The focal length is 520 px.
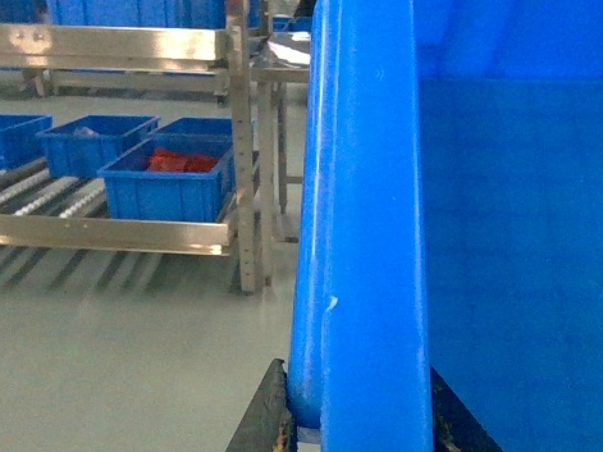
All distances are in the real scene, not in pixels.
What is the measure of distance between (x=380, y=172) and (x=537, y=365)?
0.180 metres

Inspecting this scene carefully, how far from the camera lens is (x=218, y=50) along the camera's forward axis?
1.339m

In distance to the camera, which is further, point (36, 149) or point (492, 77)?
point (36, 149)

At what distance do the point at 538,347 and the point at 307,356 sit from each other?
18.3 centimetres

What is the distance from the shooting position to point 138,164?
183.6cm

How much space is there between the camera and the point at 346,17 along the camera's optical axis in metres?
0.103

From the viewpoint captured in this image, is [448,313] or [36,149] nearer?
[448,313]

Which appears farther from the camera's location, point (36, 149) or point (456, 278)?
point (36, 149)

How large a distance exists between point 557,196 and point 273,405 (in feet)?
0.759

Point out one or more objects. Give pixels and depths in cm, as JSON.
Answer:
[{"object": "roller shelf", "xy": [27, 192], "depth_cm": 192.7}]

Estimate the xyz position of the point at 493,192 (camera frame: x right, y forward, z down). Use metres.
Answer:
(0.098, 0.264, -0.017)

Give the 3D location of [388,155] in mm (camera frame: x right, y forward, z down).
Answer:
(15, 88, -12)

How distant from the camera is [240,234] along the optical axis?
168.6 cm

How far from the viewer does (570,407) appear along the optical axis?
21.5cm

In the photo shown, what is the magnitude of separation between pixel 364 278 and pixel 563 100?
259 millimetres

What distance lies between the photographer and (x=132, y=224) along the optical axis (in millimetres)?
1560

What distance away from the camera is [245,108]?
4.860ft

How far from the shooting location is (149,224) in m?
1.554
